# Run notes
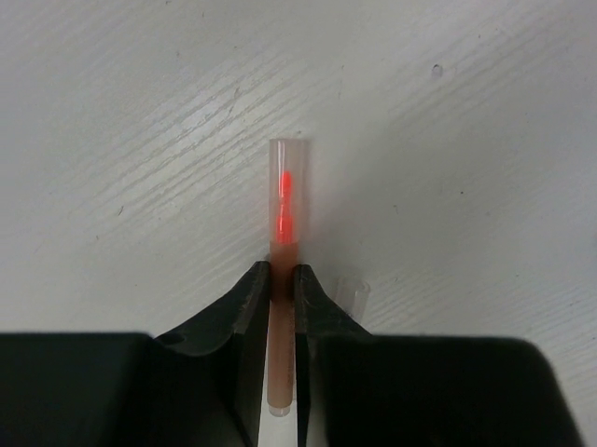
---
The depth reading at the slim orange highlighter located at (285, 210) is 14 cm.
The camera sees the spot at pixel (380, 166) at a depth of 13 cm.
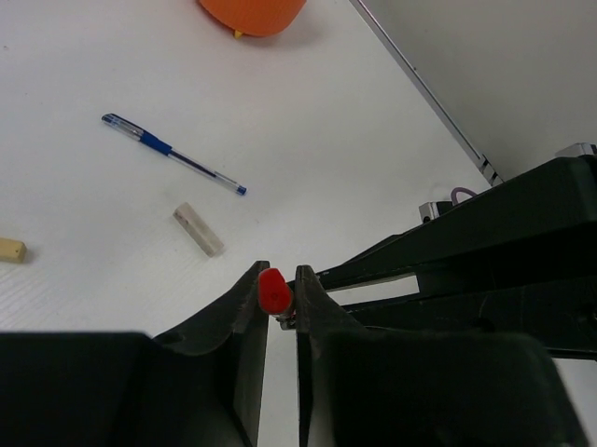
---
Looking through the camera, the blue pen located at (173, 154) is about 36 cm away.
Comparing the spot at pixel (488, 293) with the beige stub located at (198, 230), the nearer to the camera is the spot at pixel (488, 293).
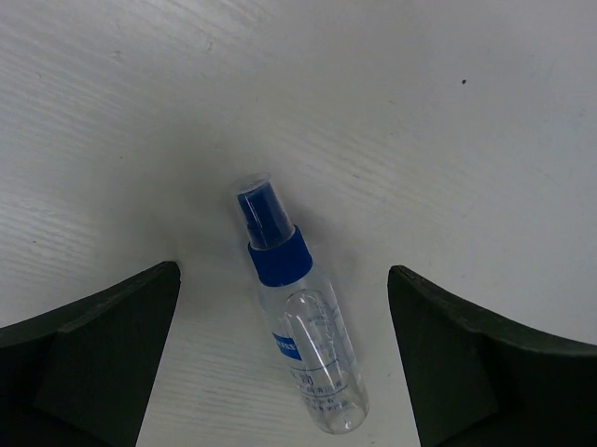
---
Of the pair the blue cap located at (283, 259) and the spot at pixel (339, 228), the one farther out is the spot at pixel (339, 228).
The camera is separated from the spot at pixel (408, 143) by 17 cm.
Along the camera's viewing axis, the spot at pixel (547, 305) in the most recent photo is 24 cm out.
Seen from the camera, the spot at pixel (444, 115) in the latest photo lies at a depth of 17 cm.
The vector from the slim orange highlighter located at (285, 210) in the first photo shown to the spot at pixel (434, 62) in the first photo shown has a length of 7 cm.
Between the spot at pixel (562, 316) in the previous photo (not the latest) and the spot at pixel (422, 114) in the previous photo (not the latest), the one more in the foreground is the spot at pixel (562, 316) in the previous photo (not the latest).
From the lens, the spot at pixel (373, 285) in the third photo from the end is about 15 cm away.
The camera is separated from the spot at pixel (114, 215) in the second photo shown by 32 cm.
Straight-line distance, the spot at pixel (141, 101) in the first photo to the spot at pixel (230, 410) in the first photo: 11 cm.
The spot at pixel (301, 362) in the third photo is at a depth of 16 cm.
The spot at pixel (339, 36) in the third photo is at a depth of 14 cm.
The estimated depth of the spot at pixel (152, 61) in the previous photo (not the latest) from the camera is 38 cm.
